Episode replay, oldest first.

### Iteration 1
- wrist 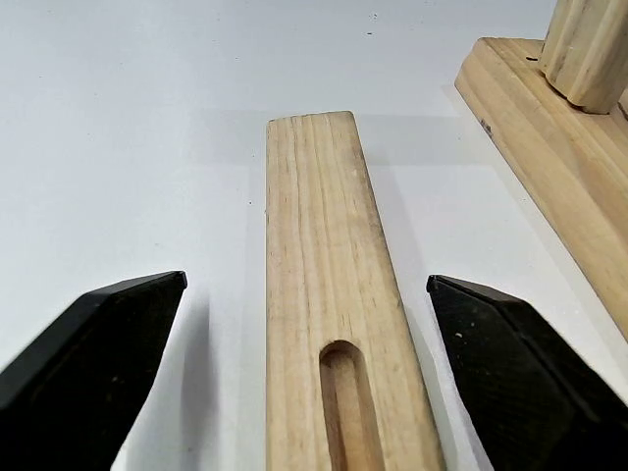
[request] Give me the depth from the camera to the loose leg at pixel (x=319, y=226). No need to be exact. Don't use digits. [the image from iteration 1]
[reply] ten centimetres

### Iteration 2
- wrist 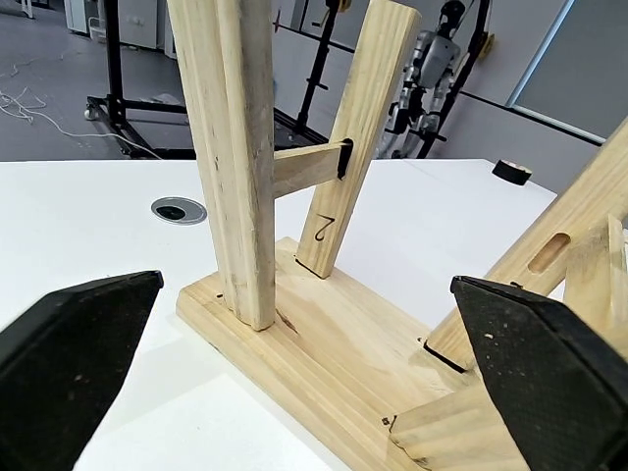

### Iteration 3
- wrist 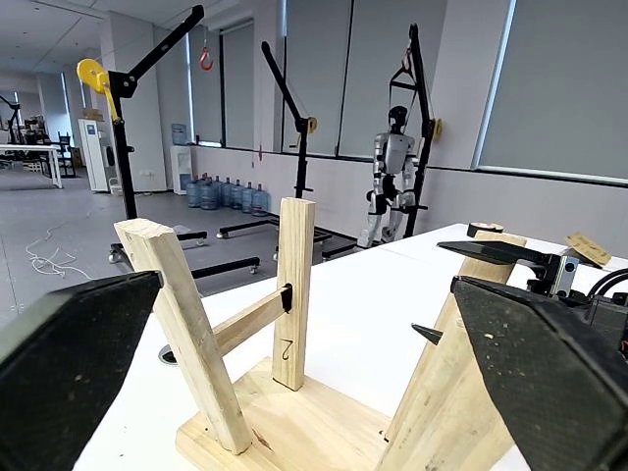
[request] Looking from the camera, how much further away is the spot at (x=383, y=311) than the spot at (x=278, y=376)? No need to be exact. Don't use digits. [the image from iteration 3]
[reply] twenty-one centimetres

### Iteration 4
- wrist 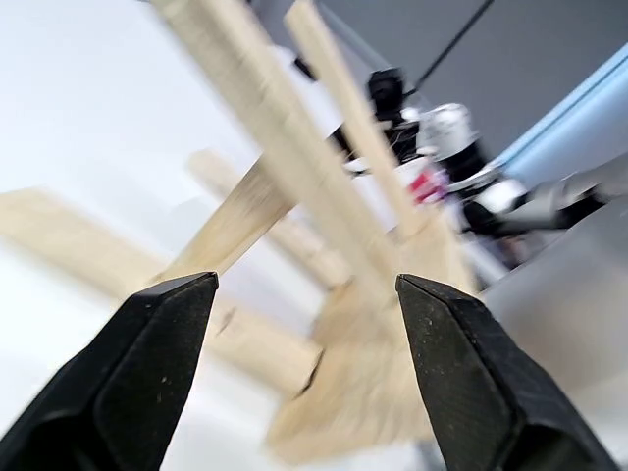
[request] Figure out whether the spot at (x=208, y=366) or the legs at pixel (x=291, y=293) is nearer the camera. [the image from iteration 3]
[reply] the spot at (x=208, y=366)
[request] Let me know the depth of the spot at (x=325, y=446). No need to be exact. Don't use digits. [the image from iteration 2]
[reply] nineteen centimetres
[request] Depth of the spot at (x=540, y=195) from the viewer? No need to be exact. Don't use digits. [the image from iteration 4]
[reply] thirty-nine centimetres
